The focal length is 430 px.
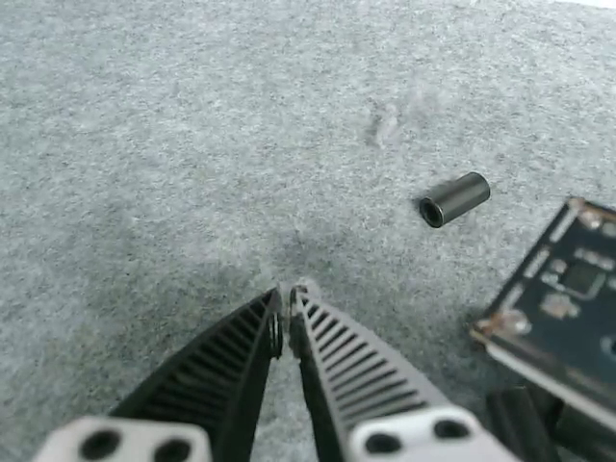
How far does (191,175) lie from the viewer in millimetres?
266

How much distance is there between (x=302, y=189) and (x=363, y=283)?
7.1 cm

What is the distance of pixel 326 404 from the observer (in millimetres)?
86

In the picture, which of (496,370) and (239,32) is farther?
(239,32)

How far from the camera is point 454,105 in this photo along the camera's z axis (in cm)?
29.3

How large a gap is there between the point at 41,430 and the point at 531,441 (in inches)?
7.57

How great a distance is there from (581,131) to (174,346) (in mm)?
269

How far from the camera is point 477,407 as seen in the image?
0.177m

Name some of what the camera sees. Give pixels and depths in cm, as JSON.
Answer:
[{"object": "table", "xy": [145, 144], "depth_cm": 28.6}]

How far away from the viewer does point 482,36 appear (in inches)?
13.43

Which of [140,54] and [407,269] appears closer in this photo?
[407,269]

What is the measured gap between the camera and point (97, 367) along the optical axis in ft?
0.639

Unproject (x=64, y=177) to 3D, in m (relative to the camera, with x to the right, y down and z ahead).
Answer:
(-0.151, -0.034, 0.270)

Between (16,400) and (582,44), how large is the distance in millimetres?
421

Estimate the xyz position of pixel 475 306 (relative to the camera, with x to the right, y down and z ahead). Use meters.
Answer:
(0.079, 0.035, 0.204)

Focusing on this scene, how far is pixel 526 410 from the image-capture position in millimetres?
164

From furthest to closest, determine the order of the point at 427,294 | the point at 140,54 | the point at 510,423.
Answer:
the point at 140,54 → the point at 427,294 → the point at 510,423

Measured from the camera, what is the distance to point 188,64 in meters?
0.340
